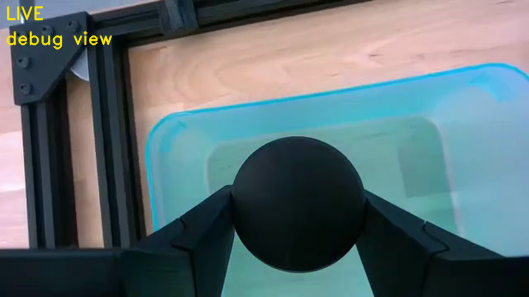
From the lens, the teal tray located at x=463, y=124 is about 0.184m away.
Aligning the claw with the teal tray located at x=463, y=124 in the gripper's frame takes 0.126m right and 0.010m up.
